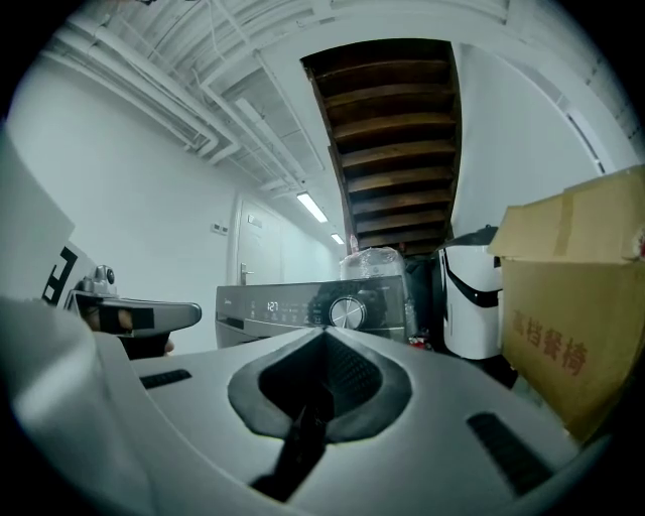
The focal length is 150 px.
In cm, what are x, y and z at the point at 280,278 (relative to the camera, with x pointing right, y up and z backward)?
(-71.8, -38.2, -248.2)

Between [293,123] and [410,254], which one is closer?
[293,123]

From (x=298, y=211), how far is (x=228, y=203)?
1.87 m

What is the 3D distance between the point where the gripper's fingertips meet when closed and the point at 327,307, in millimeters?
186

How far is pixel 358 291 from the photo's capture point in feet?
0.90

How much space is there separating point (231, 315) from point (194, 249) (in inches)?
50.03

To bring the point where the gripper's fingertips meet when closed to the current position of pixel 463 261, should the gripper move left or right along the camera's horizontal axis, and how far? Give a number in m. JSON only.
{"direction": "right", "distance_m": 0.948}

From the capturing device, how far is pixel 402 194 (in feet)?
5.04

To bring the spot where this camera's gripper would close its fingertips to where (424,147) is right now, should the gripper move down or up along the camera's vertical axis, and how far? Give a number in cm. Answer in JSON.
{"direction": "up", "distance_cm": 106.3}

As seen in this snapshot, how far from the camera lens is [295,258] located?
3.03 metres

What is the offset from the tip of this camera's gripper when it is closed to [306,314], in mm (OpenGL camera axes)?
(-27, -67, -190)

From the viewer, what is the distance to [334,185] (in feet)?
8.36

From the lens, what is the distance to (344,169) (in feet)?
4.54

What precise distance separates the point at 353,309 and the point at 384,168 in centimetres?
159.2

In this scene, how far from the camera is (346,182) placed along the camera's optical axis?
148.0 cm

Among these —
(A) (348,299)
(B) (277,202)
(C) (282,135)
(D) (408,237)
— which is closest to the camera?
(A) (348,299)

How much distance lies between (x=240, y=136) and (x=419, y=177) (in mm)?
2049

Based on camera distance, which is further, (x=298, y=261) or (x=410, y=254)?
(x=298, y=261)

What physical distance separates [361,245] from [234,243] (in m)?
1.64

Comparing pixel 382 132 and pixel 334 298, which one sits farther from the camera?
pixel 382 132

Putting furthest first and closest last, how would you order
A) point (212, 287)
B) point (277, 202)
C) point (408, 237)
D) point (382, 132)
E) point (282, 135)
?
point (277, 202), point (408, 237), point (282, 135), point (212, 287), point (382, 132)

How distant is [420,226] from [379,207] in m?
0.71

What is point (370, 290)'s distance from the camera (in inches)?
10.57

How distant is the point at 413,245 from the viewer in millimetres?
1961

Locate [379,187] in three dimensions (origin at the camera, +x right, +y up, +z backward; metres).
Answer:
(0.579, 0.704, -1.448)

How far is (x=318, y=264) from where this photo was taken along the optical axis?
13.575 ft

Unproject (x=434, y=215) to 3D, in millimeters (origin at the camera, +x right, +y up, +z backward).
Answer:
(1375, 504, -1603)
